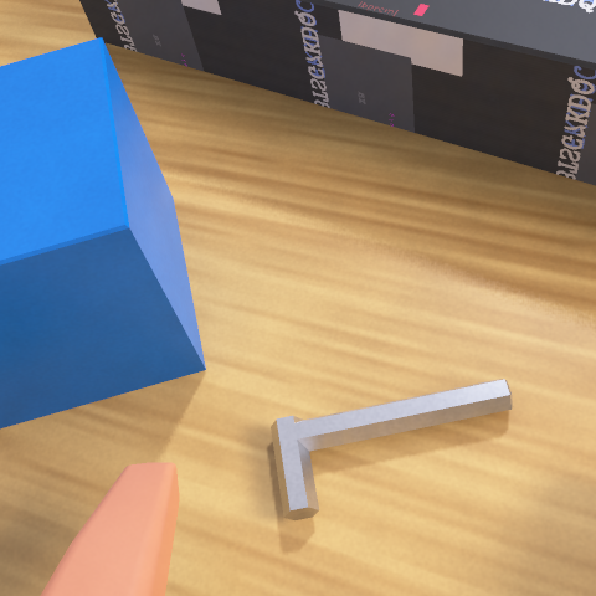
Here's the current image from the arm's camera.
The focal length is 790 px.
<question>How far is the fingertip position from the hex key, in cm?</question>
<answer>about 1.6 centimeters</answer>
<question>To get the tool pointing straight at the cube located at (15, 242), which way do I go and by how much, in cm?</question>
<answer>5.9 centimeters left, 3.4 centimeters up</answer>
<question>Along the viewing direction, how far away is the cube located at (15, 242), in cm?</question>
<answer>about 11.7 centimeters</answer>
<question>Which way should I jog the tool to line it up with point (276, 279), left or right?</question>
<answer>left</answer>
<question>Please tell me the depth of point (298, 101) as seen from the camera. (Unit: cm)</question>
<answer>about 19.0 centimeters</answer>
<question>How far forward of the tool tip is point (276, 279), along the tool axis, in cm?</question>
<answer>about 5.1 centimeters</answer>
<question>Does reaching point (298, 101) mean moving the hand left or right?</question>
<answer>left</answer>
